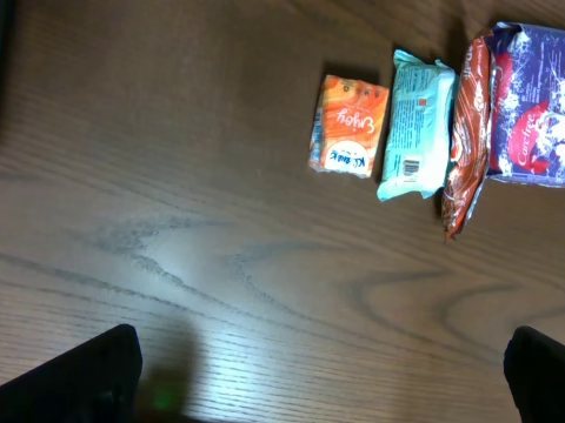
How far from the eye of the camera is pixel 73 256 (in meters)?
0.326

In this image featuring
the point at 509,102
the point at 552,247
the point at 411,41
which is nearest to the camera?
the point at 509,102

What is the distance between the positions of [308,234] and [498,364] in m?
0.262

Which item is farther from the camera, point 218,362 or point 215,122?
point 218,362

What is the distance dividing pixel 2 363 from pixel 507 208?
47.3 cm

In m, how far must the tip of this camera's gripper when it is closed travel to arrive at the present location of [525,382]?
0.048

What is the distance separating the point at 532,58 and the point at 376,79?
0.126 m

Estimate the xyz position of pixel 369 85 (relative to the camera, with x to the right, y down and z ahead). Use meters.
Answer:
(0.070, -0.101, 0.301)

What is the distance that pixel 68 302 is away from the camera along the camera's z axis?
13.04 inches

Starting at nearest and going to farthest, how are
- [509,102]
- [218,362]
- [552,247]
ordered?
[509,102] < [218,362] < [552,247]

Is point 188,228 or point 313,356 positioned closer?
point 188,228

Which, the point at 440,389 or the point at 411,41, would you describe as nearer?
the point at 411,41

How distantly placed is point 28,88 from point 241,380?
296 millimetres

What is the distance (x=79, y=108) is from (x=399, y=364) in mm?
368

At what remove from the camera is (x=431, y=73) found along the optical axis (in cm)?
30.1

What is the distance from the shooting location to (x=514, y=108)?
29.2 cm

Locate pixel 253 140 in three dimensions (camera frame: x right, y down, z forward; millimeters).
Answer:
(-23, -60, 328)

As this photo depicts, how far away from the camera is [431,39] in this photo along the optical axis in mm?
331

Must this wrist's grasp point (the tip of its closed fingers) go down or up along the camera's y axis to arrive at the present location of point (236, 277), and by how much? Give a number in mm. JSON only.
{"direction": "down", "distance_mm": 25}

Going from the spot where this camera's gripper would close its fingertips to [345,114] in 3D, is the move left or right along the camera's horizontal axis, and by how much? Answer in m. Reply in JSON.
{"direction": "right", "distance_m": 0.041}

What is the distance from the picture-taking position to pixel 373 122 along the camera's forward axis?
30.0 cm

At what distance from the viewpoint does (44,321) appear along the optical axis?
331 mm

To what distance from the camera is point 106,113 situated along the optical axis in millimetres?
312

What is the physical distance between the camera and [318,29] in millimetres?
320

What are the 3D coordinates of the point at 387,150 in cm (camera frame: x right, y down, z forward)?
(9.1, -5.2, 32.2)

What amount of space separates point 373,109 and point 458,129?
70mm

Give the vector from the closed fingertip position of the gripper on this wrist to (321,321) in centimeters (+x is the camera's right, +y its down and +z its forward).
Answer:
(2.9, 7.0, 26.5)
